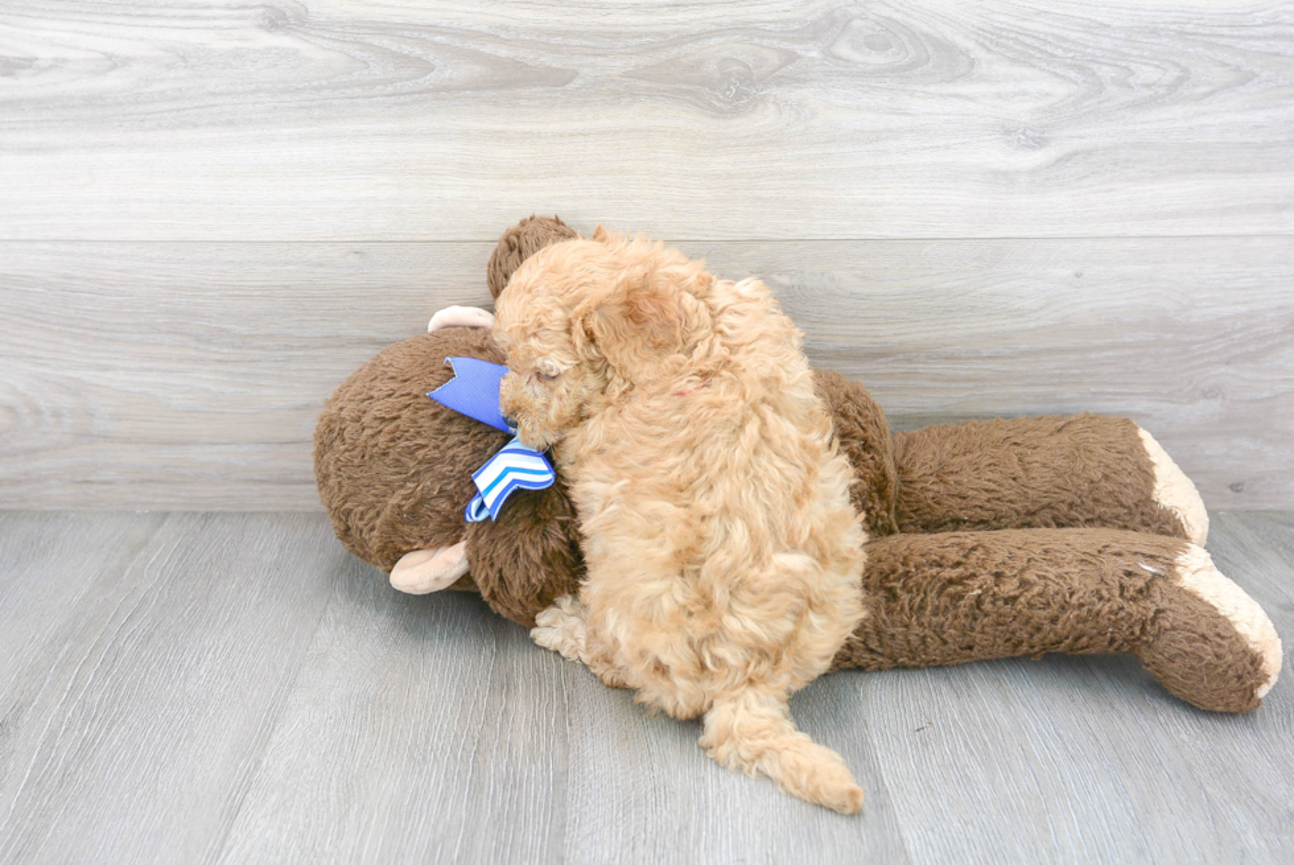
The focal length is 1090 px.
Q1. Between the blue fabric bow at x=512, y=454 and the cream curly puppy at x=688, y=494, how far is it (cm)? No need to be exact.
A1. 11

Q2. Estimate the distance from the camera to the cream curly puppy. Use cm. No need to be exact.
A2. 55

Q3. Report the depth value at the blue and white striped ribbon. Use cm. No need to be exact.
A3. 59

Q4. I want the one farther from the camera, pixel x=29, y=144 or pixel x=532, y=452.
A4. pixel x=29, y=144

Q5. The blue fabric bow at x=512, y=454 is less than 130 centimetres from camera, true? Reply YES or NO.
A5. YES

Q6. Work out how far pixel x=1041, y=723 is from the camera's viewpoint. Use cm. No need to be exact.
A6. 60

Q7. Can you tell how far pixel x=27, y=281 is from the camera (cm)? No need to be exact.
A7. 74

